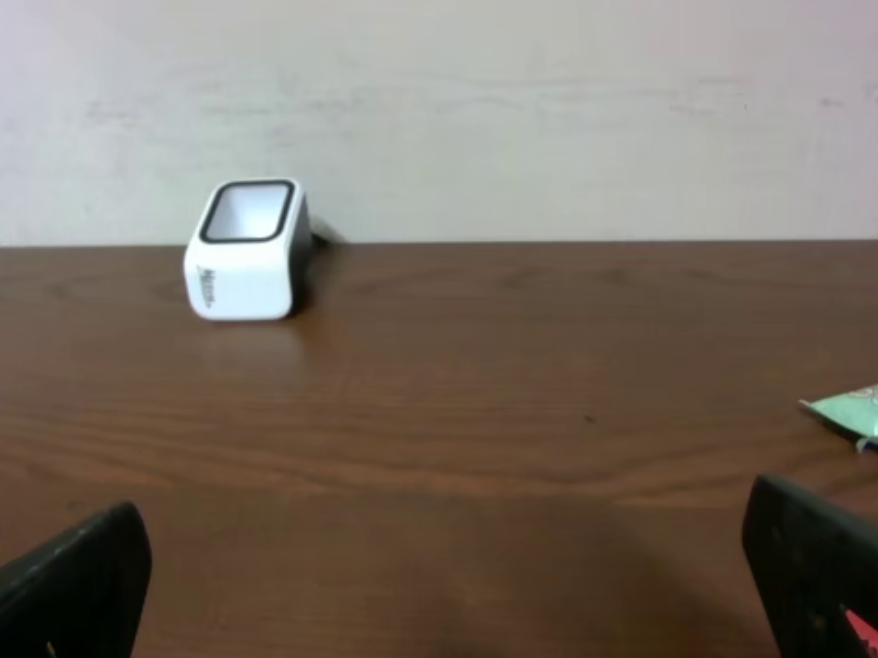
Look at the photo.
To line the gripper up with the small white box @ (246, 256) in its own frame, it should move 15.0 centimeters to the left and 7.5 centimeters down.
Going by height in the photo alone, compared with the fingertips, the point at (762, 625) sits lower.
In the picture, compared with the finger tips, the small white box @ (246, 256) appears higher.
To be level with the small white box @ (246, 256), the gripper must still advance 38.3 centimeters.
